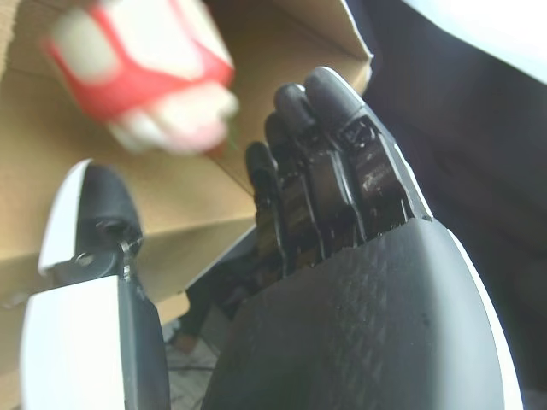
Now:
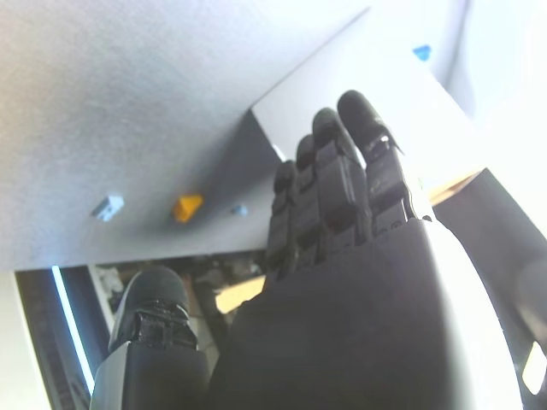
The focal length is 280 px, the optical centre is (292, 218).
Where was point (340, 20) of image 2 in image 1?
out of view
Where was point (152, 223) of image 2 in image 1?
out of view
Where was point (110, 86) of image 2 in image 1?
out of view
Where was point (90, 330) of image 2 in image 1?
out of view
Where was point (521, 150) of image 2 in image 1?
out of view
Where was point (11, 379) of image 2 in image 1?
out of view
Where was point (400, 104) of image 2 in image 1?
out of view
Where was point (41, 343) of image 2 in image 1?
out of view
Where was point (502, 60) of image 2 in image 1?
out of view
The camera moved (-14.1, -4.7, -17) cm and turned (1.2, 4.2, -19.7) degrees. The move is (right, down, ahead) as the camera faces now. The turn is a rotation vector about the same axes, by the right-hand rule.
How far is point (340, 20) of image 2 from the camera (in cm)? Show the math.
In image 1: out of view, so can't triangulate
Depth by eye ≈ 24.0 cm
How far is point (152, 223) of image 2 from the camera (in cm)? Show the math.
In image 1: out of view, so can't triangulate
Depth by eye ≈ 39.8 cm
